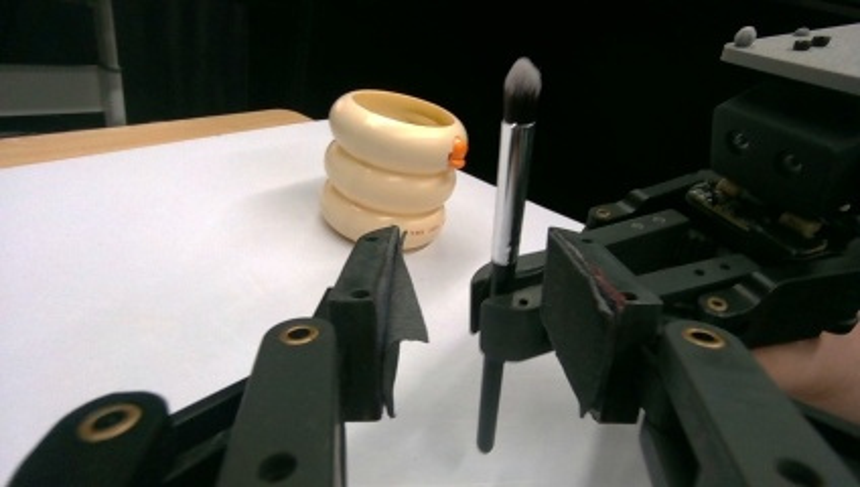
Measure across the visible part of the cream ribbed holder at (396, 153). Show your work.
True size: about 9.5 cm
Edge pixels: (326, 158), (454, 179)
Size in pixels = sqrt((454 - 326)^2 + (179 - 158)^2) = 130 px
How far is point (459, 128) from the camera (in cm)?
31.6
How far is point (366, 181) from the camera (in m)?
0.304
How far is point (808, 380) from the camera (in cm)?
14.9
